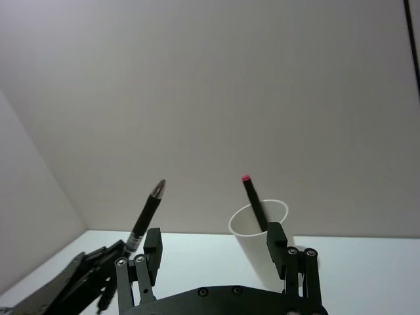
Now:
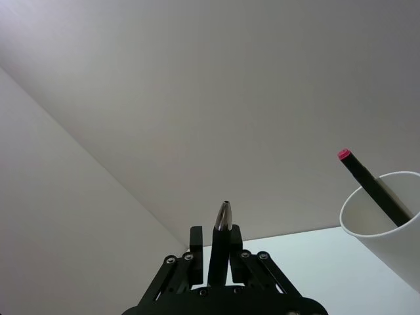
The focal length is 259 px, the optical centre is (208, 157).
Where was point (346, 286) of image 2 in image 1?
[219, 276]
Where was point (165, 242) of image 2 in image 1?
[66, 219]
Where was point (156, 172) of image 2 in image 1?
[83, 149]
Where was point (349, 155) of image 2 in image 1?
[248, 179]
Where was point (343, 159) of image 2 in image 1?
[244, 181]
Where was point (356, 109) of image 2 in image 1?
[261, 149]
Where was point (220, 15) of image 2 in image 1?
[190, 45]
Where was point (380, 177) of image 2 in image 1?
[263, 201]
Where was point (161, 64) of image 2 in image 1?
[127, 58]
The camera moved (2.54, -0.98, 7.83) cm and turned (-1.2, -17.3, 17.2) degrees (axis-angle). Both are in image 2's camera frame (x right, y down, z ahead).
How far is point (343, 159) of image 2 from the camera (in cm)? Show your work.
In image 1: (244, 181)
Lens distortion: small
With the camera's turn undone = (244, 181) rotated by (1.2, 17.3, -17.2) degrees = (334, 152)
Parallax in x = 334 - 343 = -9 px, too small to triangulate
Estimated depth ≈ 28.4 cm
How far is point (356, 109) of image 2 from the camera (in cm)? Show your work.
In image 1: (261, 149)
Lens distortion: small
With the camera's turn undone = (261, 149) rotated by (1.2, 17.3, -17.2) degrees = (343, 113)
Parallax in x = 343 - 356 = -13 px
Pixels from centre = 343 - 208 = 135 px
Depth = (focal length * move right - pixels from centre * move ahead) / parallax = (259 * 2.54 - 135 * 7.83) / (-13) = (657.86 - 1057.05) / (-13) = -399.19 / (-13) = 30.7 cm
